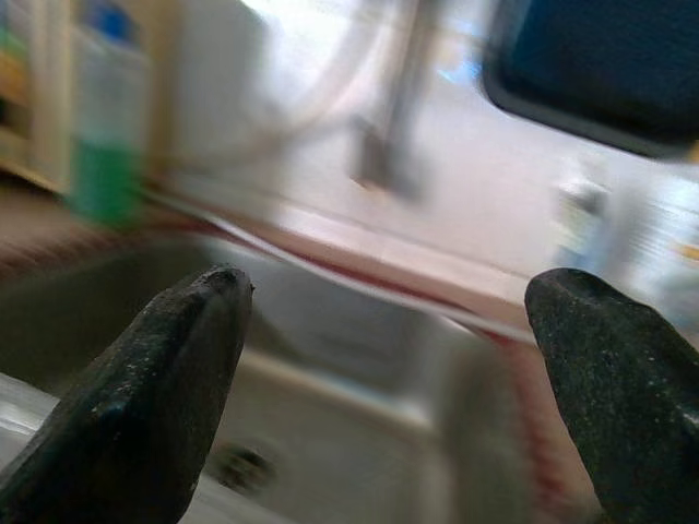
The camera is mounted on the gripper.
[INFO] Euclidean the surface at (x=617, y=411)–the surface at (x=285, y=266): 438 millimeters.
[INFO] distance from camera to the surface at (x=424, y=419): 477 millimeters.
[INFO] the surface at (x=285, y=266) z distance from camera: 494 millimeters.
